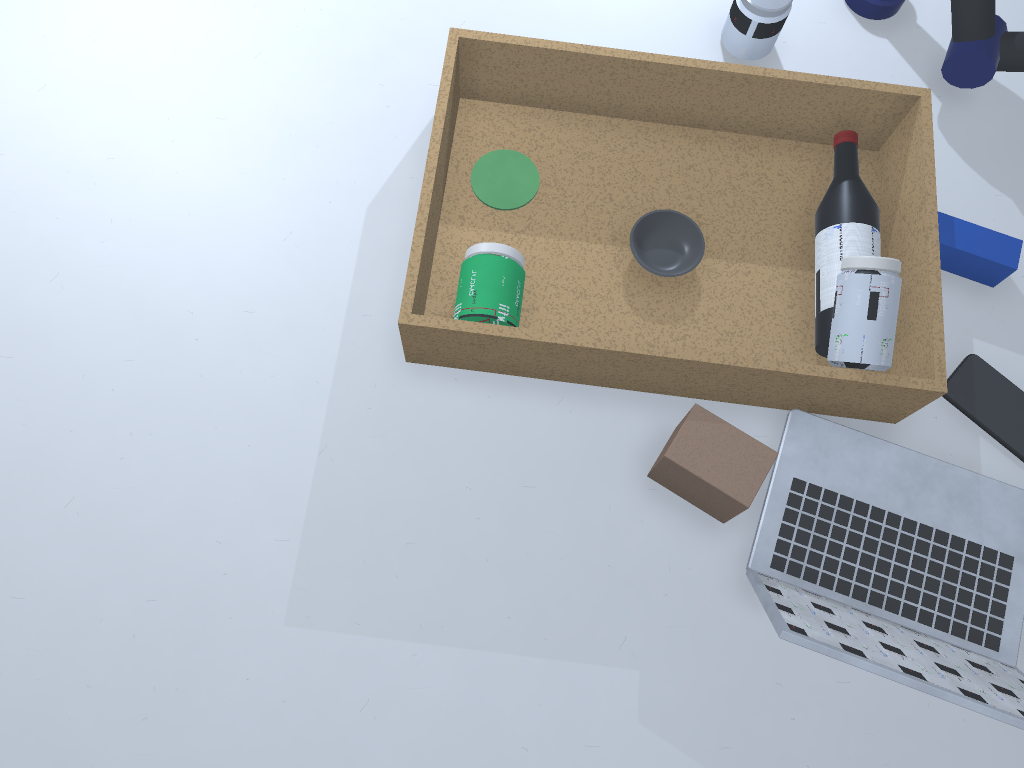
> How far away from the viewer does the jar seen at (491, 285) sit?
Its depth is about 38.8 inches.
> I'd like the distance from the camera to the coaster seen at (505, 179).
About 44.0 inches.
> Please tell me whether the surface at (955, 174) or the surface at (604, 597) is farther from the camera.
That would be the surface at (955, 174).
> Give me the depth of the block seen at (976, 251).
Maybe 41.9 inches.
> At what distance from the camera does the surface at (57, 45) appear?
The surface at (57, 45) sits about 45.8 inches away.
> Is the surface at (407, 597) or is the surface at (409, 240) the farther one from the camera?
My answer is the surface at (409, 240).
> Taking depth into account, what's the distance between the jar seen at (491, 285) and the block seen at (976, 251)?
It's about 24.0 inches.
